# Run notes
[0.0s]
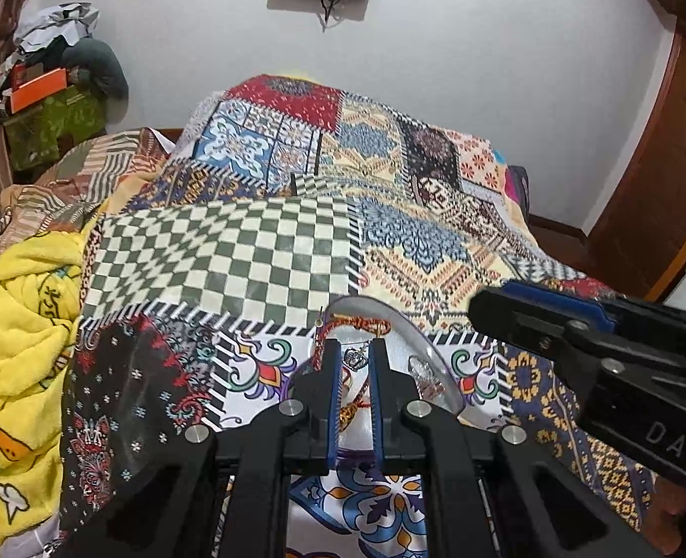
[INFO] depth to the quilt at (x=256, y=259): 21.8 cm
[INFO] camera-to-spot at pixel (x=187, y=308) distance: 18.1 cm
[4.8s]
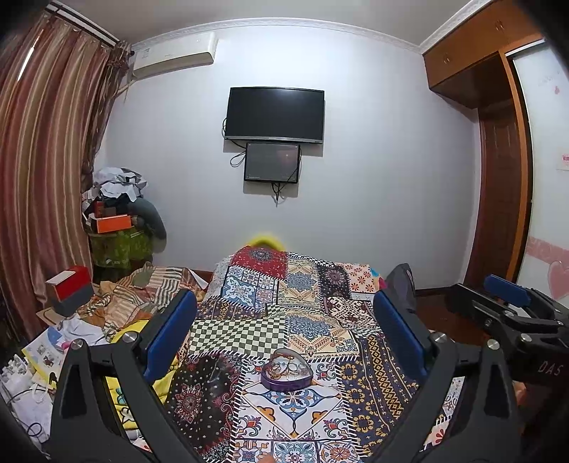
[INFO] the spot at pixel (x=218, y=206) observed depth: 165.5 cm
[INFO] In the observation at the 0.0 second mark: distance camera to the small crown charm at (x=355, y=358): 17.2 cm
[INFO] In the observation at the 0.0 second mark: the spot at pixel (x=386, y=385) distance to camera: 9.1 cm
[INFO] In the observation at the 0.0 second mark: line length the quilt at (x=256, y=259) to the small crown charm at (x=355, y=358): 10.2 cm
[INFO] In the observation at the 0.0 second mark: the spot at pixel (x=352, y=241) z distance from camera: 24.3 cm
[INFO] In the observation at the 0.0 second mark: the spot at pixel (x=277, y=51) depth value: 103.0 cm
